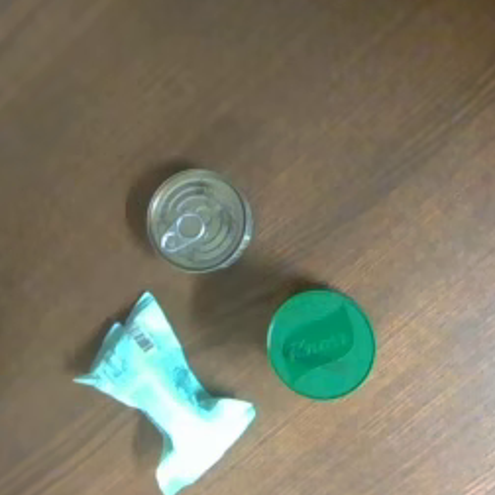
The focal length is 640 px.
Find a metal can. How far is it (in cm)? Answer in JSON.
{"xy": [197, 209], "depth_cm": 47.2}
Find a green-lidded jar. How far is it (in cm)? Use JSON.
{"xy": [321, 338], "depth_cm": 38.8}
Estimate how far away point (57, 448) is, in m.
0.495
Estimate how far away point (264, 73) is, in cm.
51.2
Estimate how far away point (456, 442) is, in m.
0.436
